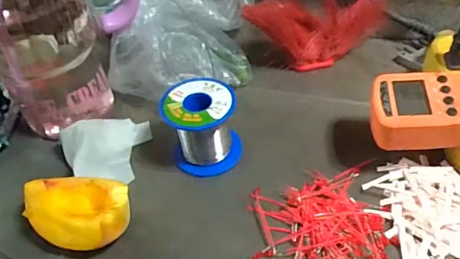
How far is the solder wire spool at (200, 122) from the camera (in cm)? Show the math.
Edges: (200, 78), (200, 177)
True size ≈ 9.1 cm
Apparent size = 177 - 78 = 99 px
Focal length ≈ 430 px
Depth = focal length · true size / apparent size = 430 · 9.1 / 99 = 39.5 cm
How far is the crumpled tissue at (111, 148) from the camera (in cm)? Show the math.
Edges: (60, 138), (152, 138)
True size ≈ 8.5 cm
Apparent size = 152 - 60 = 92 px
Depth = focal length · true size / apparent size = 430 · 8.5 / 92 = 39.7 cm
